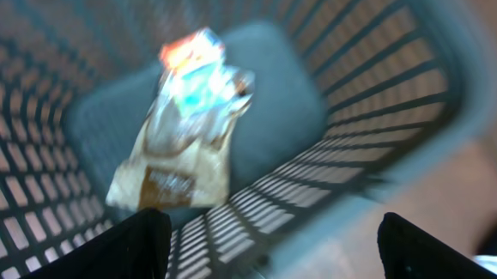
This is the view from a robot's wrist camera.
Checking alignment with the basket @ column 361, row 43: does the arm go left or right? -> right
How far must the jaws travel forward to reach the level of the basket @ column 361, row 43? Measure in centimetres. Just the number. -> 27.7
